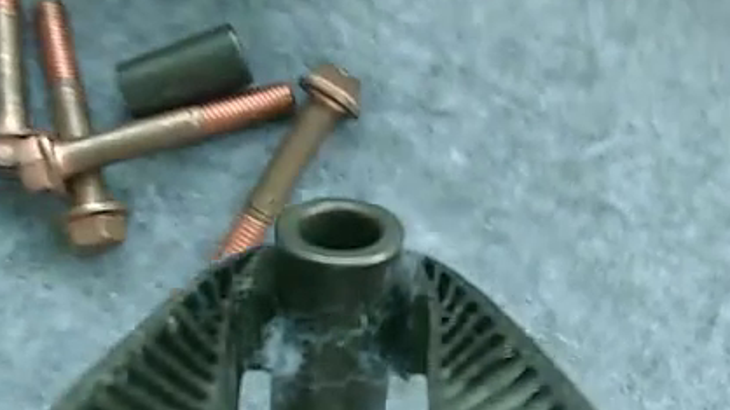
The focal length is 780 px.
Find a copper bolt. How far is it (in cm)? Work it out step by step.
Position in the image: (49, 163)
Edges: (20, 169), (290, 112)
Span in the image = √((290 − 20)² + (169 − 112)²) = 276 px
Real span ≈ 7.2 cm
Depth = focal length × real span ÷ span in the image = 780 × 7.2 ÷ 276 = 20.3 cm
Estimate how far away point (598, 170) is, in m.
0.23
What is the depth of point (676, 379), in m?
0.21
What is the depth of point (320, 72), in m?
0.22
